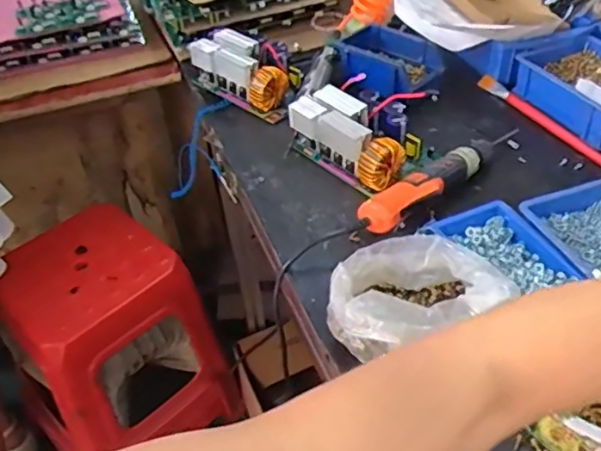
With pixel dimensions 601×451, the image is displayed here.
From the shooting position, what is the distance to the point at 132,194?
4.603 feet

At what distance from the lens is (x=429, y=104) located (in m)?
0.93

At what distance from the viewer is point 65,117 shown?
3.689ft

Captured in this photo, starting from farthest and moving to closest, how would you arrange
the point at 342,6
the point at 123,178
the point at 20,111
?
the point at 123,178
the point at 342,6
the point at 20,111

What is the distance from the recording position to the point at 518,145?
836 millimetres

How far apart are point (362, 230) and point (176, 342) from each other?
590 mm

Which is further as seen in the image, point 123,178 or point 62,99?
point 123,178

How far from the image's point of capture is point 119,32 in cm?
111.5

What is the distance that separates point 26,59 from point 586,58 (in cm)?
98.0

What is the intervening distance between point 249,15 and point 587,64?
0.58m

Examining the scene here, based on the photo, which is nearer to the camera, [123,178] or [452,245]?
[452,245]

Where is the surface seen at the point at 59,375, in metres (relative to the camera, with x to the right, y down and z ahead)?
(-0.403, 0.252, 0.989)

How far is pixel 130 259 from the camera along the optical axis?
1087 mm

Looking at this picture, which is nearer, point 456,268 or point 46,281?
point 456,268

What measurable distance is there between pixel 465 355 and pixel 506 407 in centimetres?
4.4

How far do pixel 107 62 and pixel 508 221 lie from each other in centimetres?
82.9

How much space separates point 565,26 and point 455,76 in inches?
7.21

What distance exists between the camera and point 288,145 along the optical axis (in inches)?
33.07

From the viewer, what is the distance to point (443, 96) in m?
0.94

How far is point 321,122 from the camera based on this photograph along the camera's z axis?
795mm

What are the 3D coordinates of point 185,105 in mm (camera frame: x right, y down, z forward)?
(-227, -238, 1168)

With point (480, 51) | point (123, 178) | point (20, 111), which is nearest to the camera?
point (480, 51)

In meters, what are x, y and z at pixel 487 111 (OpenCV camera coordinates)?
(0.291, -0.177, 0.917)
